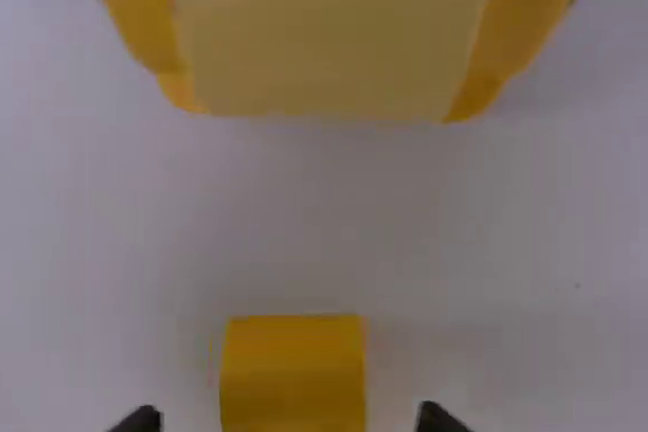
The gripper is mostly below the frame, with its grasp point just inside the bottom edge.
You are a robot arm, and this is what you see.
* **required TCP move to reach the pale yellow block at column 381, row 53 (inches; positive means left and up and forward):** [-0.4, 2.9, -0.6]
